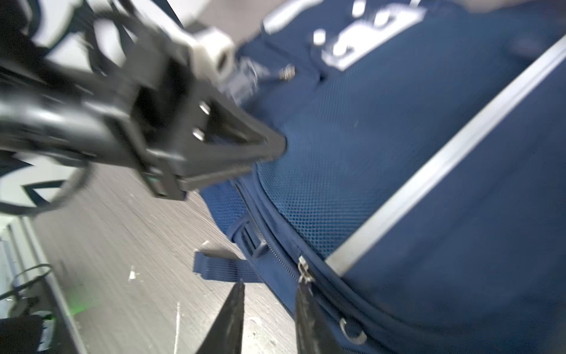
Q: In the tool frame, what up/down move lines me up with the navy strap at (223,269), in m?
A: Down by 0.124 m
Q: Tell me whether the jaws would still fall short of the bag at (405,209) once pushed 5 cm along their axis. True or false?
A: False
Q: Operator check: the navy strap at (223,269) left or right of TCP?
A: Left
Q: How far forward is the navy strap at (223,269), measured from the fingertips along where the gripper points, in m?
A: 0.116 m
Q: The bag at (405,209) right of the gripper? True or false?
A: True
